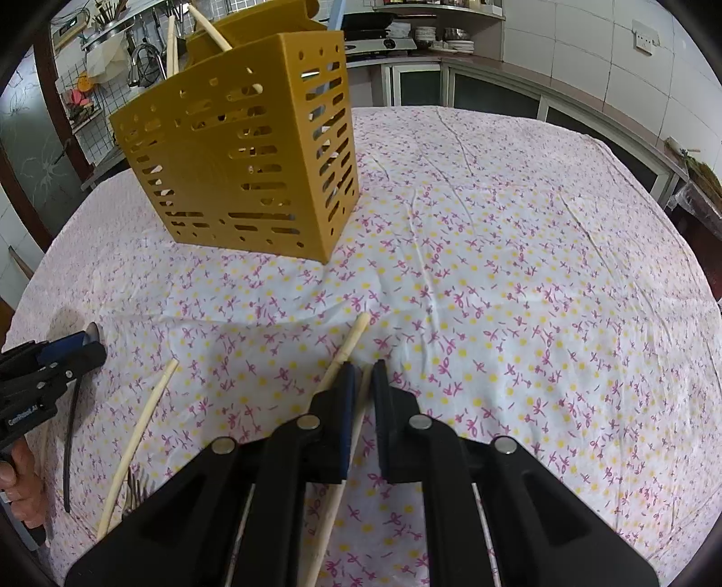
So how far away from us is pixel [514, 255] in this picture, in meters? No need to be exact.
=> 0.16 meters
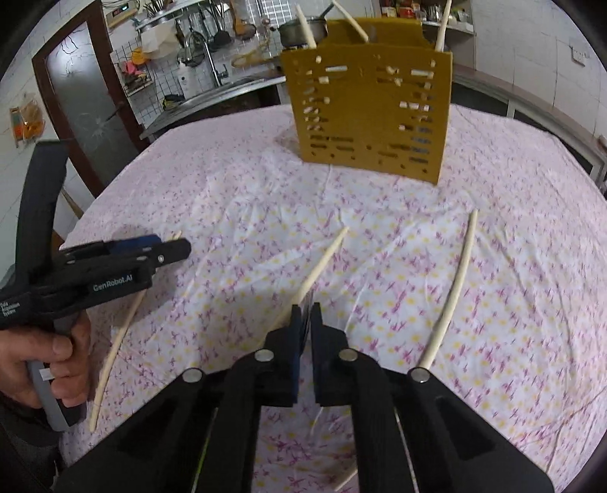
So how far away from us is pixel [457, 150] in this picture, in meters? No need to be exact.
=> 0.23 meters
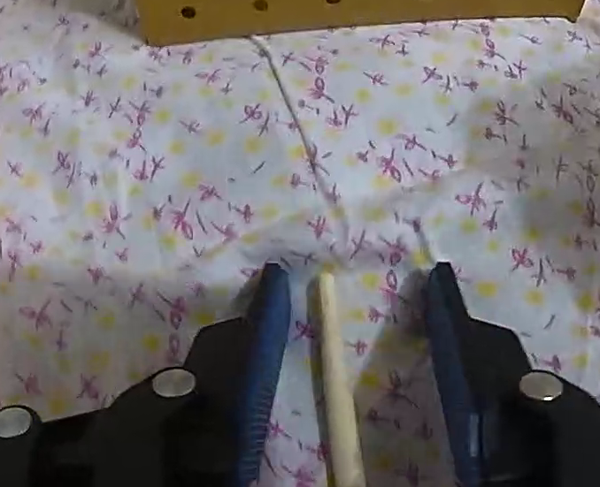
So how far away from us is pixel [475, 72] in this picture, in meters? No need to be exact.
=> 0.15 meters
